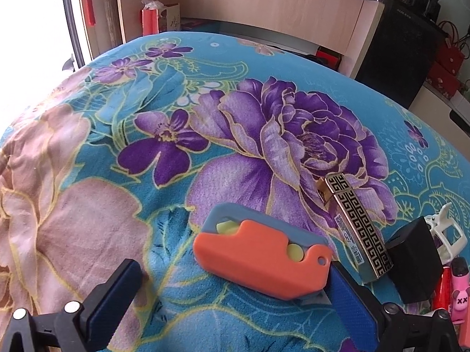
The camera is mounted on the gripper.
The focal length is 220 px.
- How wide is the orange knife from the gripper's point of view? In cm, please. Return JSON.
- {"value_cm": 3.8}
- How distant is the floral cloth at (48, 217) from the orange knife at (258, 264)? In cm, please. Return JSON.
- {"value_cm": 14.1}
- At what distance from the camera does the orange knife appear? In cm, please. Return JSON.
- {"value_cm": 9.5}
